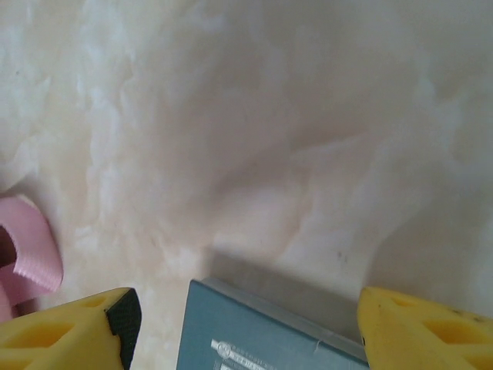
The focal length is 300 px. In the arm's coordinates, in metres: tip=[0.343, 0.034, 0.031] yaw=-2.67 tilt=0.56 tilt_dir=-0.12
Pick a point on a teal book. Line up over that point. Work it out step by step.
Teal book: at (254, 342)
Spot straight below the gripper: (276, 274)
Error right in the image ≈ -0.001 m
Error up in the image ≈ -0.018 m
Image right, in the arm's axes = (cos(yaw), sin(yaw)) = (cos(-2.67), sin(-2.67)) = (-0.891, -0.454)
Image up, in the arm's axes = (-sin(yaw), cos(yaw)) = (0.454, -0.891)
Move = error right * image right + error up * image up = -0.001 * (-0.891, -0.454) + (-0.018) * (0.454, -0.891) = (-0.007, 0.016) m
Target = tip + move = (0.343, 0.034) + (-0.007, 0.016) = (0.336, 0.050) m
Length of the move = sqrt((-0.007)^2 + 0.016^2) = 0.017 m
Lined up before moving (within 0.02 m)? 0.017 < 0.02, so yes
